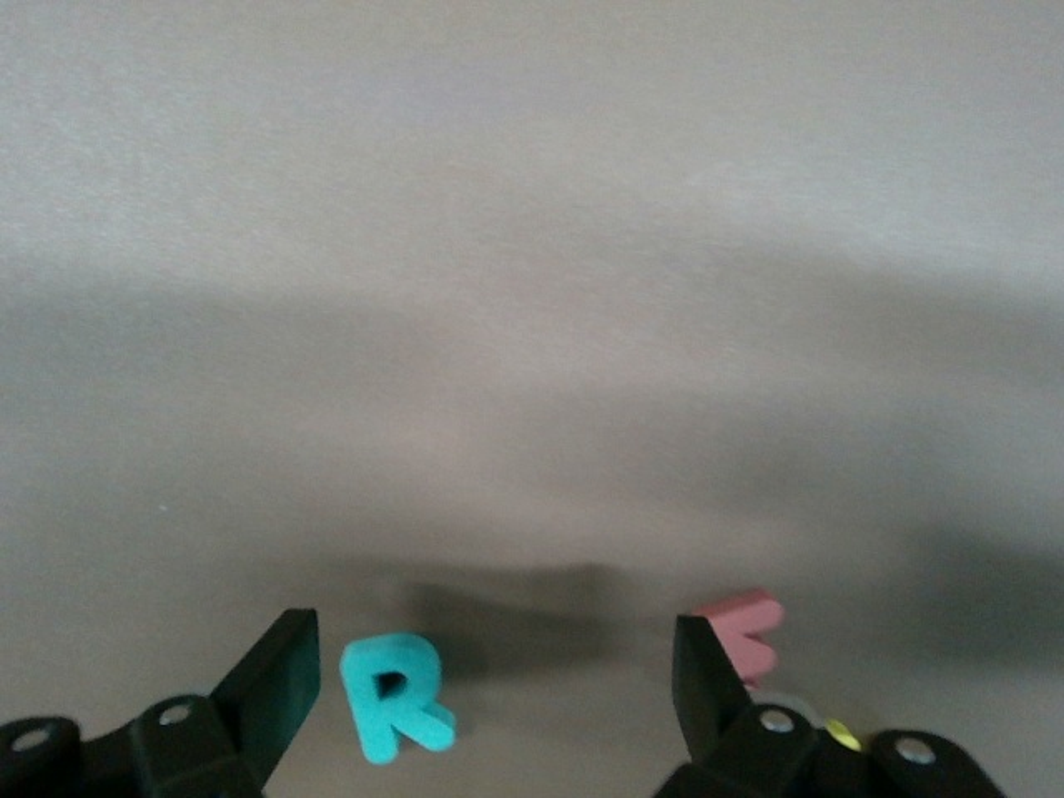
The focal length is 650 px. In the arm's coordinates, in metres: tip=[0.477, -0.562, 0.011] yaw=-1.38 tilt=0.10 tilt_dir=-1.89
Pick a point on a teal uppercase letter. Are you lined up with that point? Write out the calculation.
Teal uppercase letter: pixel (393, 674)
Spot straight below the gripper: (495, 618)
Error right in the picture ≈ -0.030 m
Error up in the picture ≈ -0.016 m
Picture right, in the arm's axes = (cos(yaw), sin(yaw)) = (cos(-1.38), sin(-1.38)) = (0.190, -0.982)
Picture up, in the arm's axes = (-sin(yaw), cos(yaw)) = (0.982, 0.190)
Move = error right × picture right + error up × picture up = -0.030 × (0.190, -0.982) + (-0.016) × (0.982, 0.190) = (-0.021, 0.026) m
Target = tip + move = (0.477, -0.562) + (-0.021, 0.026) = (0.456, -0.536) m
Distance to move = √((-0.021)² + 0.026²) = 0.033 m
Lined up (within 0.02 m)? 0.033 ≥ 0.02, so no
